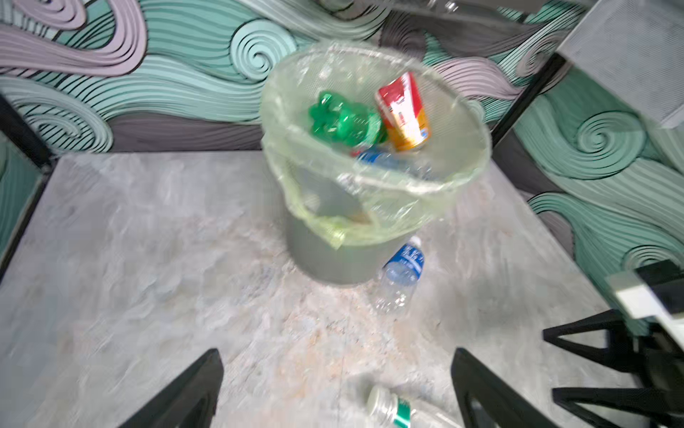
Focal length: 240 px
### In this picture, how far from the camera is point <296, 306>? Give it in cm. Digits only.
41.4

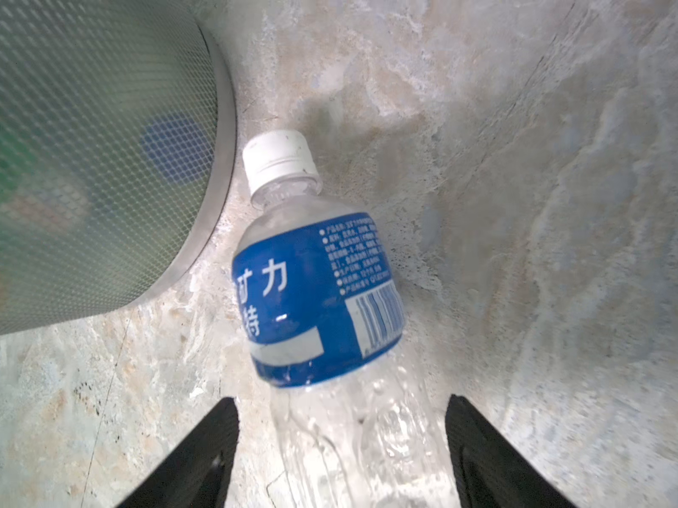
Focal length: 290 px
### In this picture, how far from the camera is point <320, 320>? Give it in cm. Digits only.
9.2

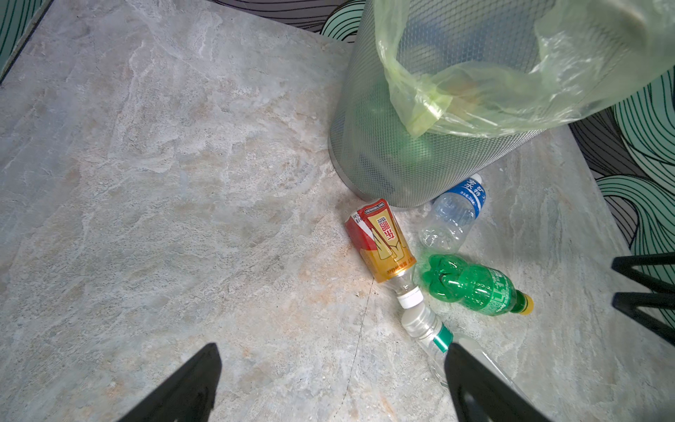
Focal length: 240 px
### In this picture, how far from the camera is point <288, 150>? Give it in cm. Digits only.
36.9

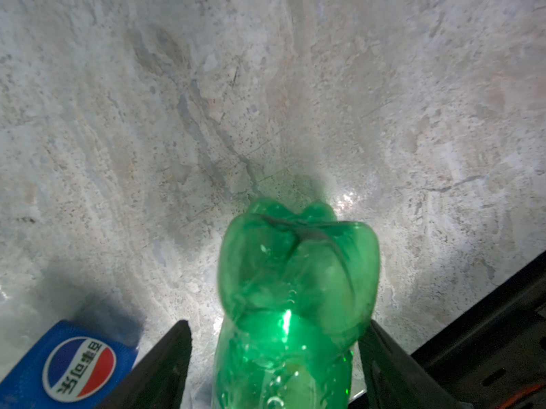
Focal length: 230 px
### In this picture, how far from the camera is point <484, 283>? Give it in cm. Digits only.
13.9

